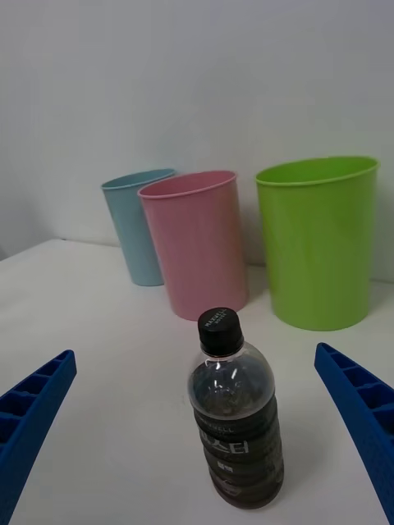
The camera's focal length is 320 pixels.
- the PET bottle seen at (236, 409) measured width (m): 0.06
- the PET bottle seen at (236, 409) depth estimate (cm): 23
